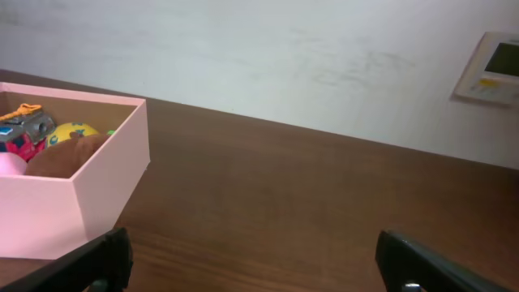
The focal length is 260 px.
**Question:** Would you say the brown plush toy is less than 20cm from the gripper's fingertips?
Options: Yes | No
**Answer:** No

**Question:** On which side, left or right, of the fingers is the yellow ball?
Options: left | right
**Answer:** left

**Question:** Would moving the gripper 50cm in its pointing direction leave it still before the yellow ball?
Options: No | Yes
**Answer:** No

